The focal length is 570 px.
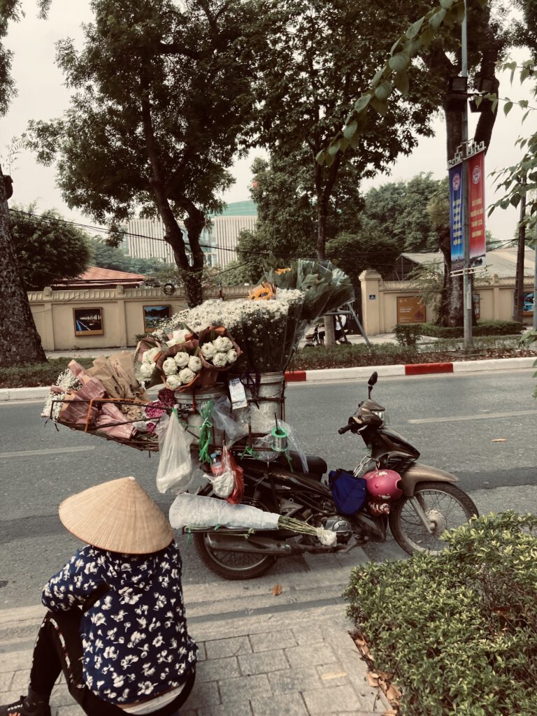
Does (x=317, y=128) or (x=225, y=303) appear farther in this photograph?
(x=317, y=128)

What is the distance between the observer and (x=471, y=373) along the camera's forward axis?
37.6 ft

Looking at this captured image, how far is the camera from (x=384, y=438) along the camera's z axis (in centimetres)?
366

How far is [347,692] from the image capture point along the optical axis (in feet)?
7.56

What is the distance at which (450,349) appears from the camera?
14.0m

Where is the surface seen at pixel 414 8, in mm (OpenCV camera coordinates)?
(3523, -8457, 13711)

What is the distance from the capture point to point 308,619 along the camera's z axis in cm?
289

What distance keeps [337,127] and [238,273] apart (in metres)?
28.0

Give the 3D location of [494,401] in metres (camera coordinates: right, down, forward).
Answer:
(3.32, 0.63, 8.34)

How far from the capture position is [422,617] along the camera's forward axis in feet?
7.51

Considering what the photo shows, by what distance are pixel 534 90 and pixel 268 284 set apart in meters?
1.68

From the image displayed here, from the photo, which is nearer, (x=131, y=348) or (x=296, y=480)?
(x=296, y=480)

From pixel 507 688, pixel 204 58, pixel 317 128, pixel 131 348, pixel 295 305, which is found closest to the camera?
pixel 507 688

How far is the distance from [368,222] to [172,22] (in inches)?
1151

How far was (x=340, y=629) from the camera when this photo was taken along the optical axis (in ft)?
9.06

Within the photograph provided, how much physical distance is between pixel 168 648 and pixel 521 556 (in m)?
1.50

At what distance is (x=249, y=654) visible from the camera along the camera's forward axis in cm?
261

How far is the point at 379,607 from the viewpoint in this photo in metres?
2.53

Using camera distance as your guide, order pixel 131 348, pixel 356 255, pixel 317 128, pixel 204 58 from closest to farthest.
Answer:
1. pixel 317 128
2. pixel 204 58
3. pixel 131 348
4. pixel 356 255

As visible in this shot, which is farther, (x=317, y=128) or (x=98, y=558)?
(x=317, y=128)

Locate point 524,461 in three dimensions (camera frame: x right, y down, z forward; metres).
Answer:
(2.48, 1.01, 5.52)

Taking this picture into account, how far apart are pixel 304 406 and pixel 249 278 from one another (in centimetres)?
3017

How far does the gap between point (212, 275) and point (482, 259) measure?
36.9ft
